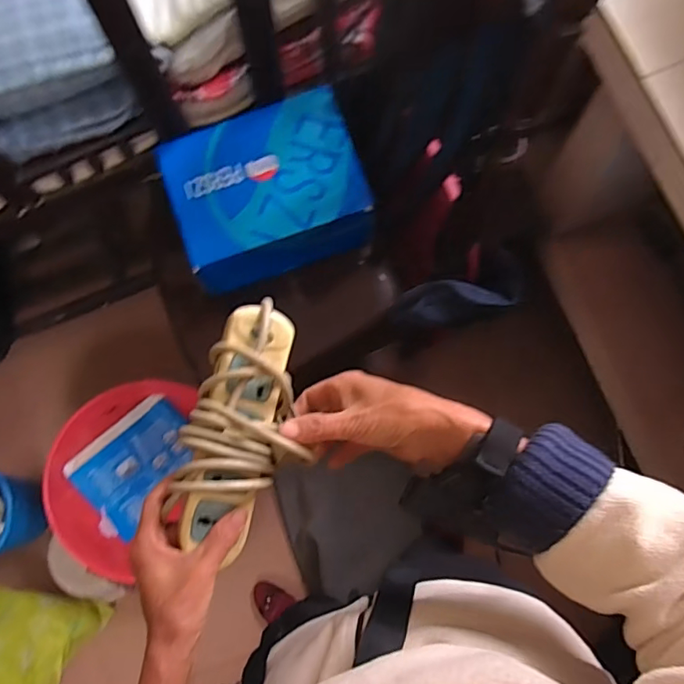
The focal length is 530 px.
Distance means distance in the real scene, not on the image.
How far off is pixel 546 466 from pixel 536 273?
1006 millimetres

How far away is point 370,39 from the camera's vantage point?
3.082 ft

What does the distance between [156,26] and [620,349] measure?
93.8 centimetres

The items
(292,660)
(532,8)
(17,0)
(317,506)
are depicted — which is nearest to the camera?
(292,660)

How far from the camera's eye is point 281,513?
1.234 meters

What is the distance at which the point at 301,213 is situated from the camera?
915mm

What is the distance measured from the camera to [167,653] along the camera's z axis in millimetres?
339

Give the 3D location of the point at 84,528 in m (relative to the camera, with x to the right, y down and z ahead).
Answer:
(-0.586, 0.419, 1.105)

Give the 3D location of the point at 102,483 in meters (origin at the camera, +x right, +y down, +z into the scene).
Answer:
(-0.548, 0.323, 1.135)

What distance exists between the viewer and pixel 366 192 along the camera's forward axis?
921 mm

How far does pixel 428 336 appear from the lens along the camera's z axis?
1.367 metres

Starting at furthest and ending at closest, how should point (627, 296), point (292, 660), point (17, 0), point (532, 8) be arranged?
point (627, 296), point (17, 0), point (532, 8), point (292, 660)

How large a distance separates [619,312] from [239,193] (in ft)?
2.301

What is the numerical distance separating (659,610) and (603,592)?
1.34 inches

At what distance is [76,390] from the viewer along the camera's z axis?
1283 mm

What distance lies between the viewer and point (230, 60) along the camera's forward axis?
0.926 m

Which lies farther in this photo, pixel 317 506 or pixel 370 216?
pixel 317 506

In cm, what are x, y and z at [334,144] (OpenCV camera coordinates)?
(-1.9, -31.2, 94.6)

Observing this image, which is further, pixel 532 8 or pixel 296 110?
pixel 296 110

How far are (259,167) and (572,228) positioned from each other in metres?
0.564

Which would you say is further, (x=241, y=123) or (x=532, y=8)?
(x=241, y=123)

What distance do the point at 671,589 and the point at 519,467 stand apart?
10.7cm

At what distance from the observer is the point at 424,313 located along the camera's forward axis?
91.1 centimetres
